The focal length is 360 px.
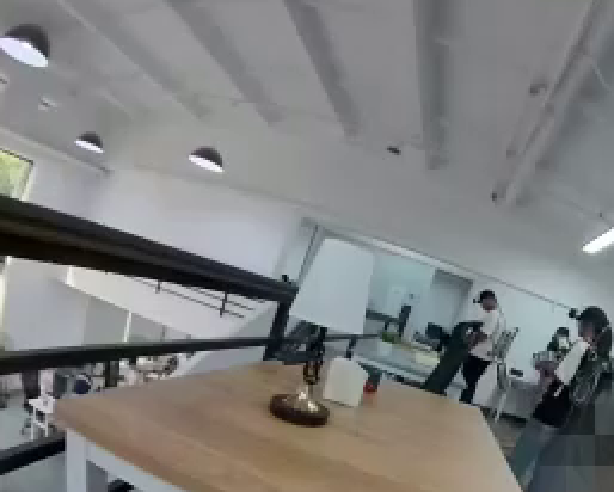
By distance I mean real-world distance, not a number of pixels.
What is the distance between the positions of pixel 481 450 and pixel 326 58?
495.7 cm

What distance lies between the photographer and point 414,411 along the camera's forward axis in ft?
3.282

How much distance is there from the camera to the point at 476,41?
10.447 feet

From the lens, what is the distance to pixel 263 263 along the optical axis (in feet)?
20.667

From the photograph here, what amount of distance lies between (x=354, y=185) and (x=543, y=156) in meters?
2.997

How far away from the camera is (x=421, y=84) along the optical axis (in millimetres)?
3983

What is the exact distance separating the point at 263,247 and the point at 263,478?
5943 millimetres

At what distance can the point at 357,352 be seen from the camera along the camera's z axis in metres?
2.501

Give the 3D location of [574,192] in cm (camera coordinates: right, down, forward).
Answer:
(332.1, -95.0, 400.0)

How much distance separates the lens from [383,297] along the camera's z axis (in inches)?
220.82

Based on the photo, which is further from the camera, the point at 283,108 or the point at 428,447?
the point at 283,108

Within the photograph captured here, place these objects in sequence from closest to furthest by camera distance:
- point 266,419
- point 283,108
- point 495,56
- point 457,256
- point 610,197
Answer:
point 266,419
point 495,56
point 610,197
point 457,256
point 283,108

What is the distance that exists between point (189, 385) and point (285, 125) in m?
6.262

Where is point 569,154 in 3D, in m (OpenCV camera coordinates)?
(2.785, -1.267, 3.505)

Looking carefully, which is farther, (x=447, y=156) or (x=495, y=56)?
(x=447, y=156)

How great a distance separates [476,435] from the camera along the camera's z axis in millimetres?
860

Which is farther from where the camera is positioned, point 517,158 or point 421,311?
point 421,311

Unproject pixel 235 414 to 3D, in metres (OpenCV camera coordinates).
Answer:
(-0.155, 0.306, 0.686)

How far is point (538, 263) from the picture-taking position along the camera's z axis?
4758mm

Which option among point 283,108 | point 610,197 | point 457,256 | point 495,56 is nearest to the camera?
point 495,56

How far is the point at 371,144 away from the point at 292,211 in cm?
164.5

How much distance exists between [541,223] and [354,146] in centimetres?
324.7

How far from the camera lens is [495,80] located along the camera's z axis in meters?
3.451
